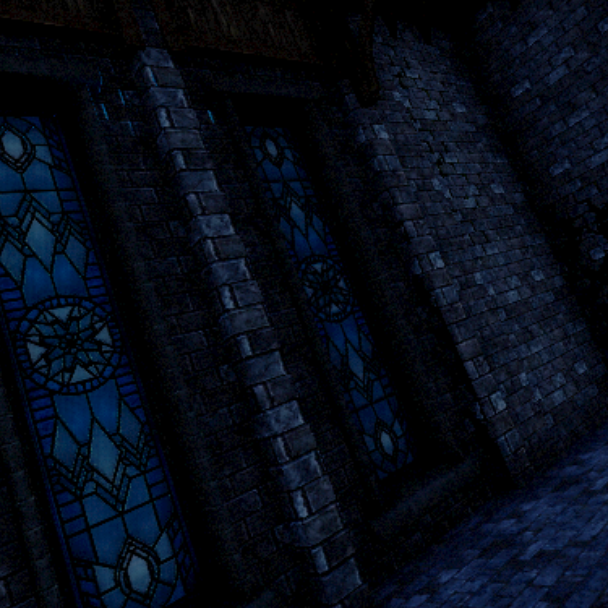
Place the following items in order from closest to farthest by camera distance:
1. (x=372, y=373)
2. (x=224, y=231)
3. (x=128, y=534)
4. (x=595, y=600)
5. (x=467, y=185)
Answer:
(x=595, y=600) → (x=128, y=534) → (x=224, y=231) → (x=372, y=373) → (x=467, y=185)

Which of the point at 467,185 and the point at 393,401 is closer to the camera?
the point at 393,401

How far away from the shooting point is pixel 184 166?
198 inches

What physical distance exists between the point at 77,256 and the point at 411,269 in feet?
13.5

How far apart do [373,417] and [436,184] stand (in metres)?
3.67

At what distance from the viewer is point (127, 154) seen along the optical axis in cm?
502

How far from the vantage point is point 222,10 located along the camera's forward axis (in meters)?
6.21

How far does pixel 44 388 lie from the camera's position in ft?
13.4

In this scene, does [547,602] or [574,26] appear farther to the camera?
[574,26]

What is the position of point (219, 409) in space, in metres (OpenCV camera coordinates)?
(-0.78, 0.95, 4.67)

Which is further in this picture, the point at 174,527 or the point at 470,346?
the point at 470,346

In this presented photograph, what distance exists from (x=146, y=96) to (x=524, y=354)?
19.4ft

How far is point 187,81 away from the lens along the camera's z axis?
5811 millimetres

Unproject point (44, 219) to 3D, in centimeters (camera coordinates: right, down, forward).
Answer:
(-235, -76, 456)

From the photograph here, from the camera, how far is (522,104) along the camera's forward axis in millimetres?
9098

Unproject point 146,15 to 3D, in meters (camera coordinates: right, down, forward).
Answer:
(-1.69, -3.07, 5.43)

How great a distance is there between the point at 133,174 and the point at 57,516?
310cm

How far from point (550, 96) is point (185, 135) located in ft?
21.6

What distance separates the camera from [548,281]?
8583 millimetres

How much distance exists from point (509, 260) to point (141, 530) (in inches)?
255

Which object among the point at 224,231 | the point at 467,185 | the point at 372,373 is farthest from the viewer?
the point at 467,185

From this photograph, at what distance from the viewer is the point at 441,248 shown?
7.18 meters

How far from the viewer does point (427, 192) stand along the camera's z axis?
7456 mm
